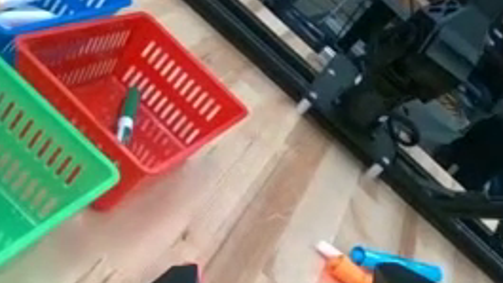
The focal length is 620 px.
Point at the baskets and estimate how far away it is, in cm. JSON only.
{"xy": [122, 107], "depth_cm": 45.9}
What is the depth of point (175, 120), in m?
0.479
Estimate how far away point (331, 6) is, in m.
3.077
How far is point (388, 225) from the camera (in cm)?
63.0
